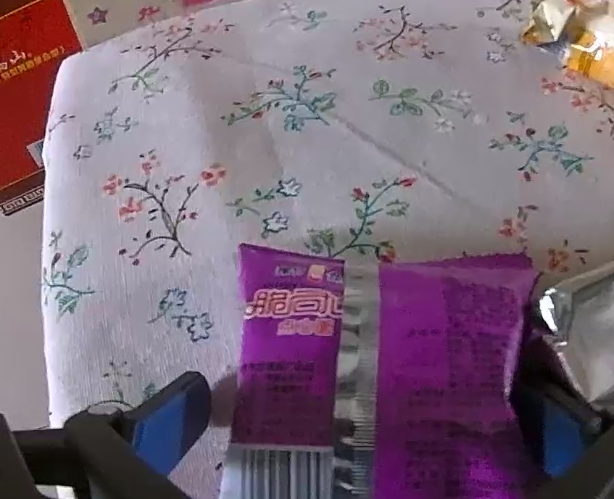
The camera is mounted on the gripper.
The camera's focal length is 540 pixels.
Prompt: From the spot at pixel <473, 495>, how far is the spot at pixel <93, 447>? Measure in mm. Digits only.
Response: 79

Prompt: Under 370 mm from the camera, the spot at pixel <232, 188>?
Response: Yes.

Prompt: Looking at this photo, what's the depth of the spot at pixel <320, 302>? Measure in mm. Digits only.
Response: 142

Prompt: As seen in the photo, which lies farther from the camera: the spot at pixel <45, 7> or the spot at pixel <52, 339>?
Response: spot at pixel <45, 7>

